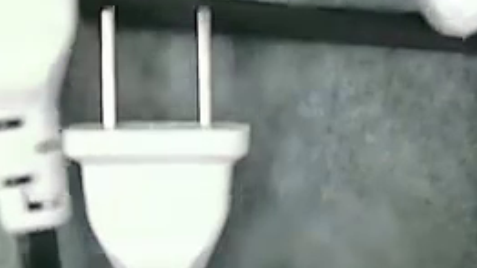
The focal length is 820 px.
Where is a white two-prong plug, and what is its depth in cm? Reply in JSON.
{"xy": [157, 181], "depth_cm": 10.8}
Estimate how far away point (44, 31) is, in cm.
10.4
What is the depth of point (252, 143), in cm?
12.6
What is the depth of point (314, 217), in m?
0.129
